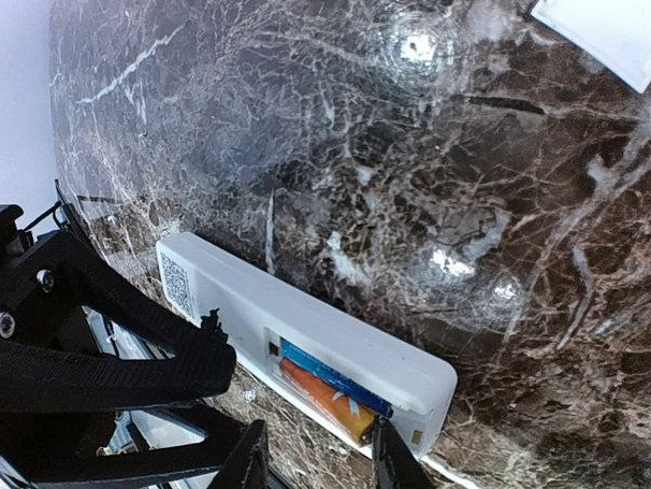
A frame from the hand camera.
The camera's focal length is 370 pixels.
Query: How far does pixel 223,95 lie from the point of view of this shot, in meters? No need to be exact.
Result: 0.13 meters
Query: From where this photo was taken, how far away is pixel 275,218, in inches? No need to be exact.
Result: 5 inches
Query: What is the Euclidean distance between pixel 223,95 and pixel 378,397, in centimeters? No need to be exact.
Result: 12 centimeters
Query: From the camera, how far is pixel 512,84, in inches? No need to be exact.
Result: 3 inches
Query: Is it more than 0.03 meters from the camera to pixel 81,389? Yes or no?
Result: yes
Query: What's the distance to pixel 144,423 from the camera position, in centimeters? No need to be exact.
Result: 56 centimeters
